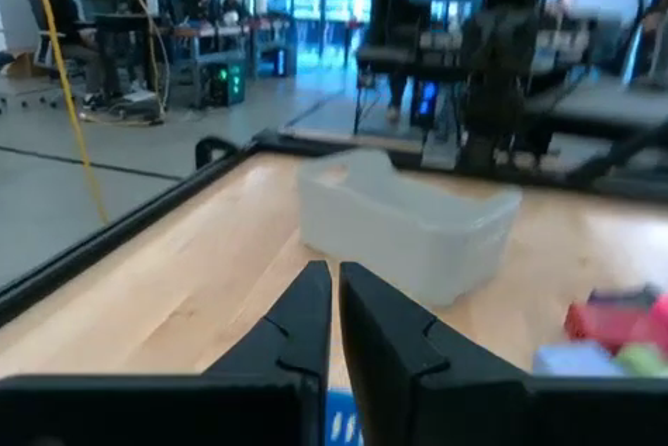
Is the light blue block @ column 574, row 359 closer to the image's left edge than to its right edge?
No.

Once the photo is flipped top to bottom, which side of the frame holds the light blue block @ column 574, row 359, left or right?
Right.

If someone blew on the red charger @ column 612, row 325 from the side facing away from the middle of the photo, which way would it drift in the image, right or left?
Left.

